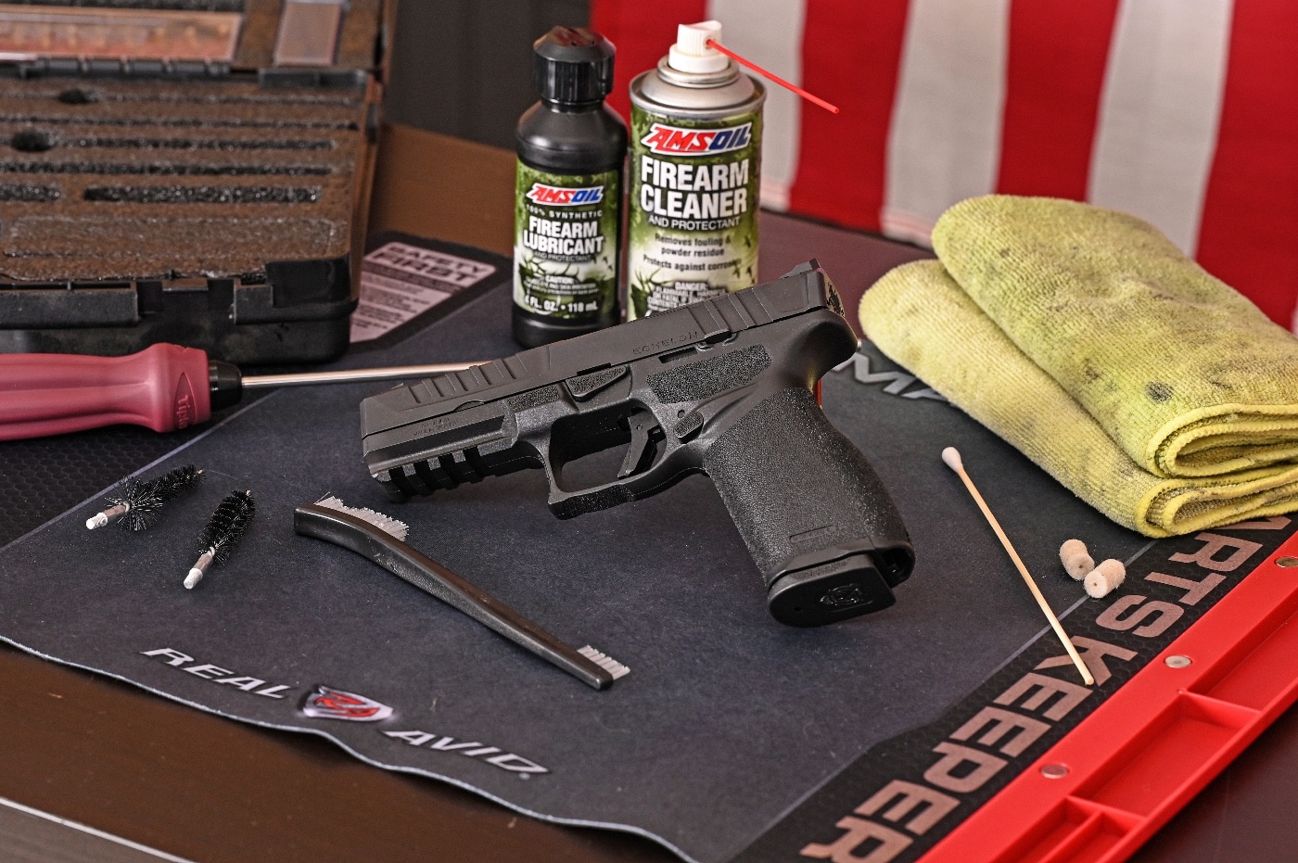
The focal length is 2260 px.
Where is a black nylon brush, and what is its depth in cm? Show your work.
Pixel: (447, 586)
Edge pixels: (301, 505), (616, 678)
Apparent size = √((616 − 301)² + (678 − 505)²) = 359 px
Physical size ≈ 14.9 cm
Depth = focal length × physical size ÷ apparent size = 2260 × 14.9 ÷ 359 = 93.8 cm
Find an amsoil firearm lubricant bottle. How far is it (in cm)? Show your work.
Pixel: (568, 194)
Edge pixels: (561, 336), (579, 28)
Apparent size = √((579 − 561)² + (336 − 28)²) = 309 px
Physical size ≈ 14.7 cm
Depth = focal length × physical size ÷ apparent size = 2260 × 14.7 ÷ 309 = 107.5 cm
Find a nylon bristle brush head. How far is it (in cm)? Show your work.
Pixel: (145, 499)
Edge pixels: (87, 528), (200, 470)
Apparent size = √((200 − 87)² + (528 − 470)²) = 127 px
Physical size ≈ 5.5 cm
Depth = focal length × physical size ÷ apparent size = 2260 × 5.5 ÷ 127 = 97.9 cm
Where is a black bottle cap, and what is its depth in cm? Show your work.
Pixel: (573, 65)
Edge pixels: (532, 60), (612, 70)
Apparent size = √((612 − 532)² + (70 − 60)²) = 81 px
Physical size ≈ 3.7 cm
Depth = focal length × physical size ÷ apparent size = 2260 × 3.7 ÷ 81 = 103.2 cm
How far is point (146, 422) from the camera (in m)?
1.040
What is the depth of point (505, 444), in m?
0.970
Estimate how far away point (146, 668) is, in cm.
89.3
